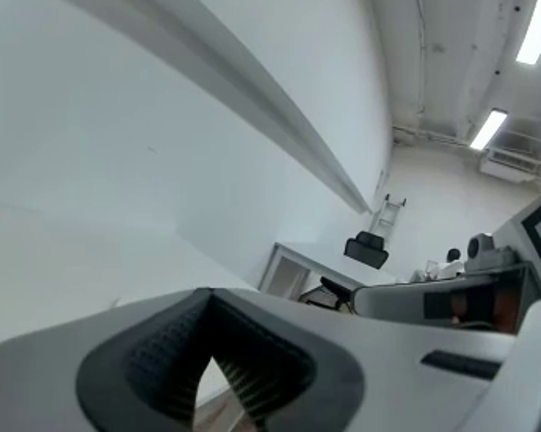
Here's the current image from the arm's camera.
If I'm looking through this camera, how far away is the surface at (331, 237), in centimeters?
Approximately 304.3cm
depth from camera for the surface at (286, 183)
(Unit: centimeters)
Approximately 154.3cm
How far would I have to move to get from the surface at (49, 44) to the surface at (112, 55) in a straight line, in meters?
Approximately 0.171m
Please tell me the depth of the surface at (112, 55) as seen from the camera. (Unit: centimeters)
Approximately 44.1cm
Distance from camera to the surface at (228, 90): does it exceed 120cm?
No
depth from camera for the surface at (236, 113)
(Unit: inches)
Approximately 36.7in
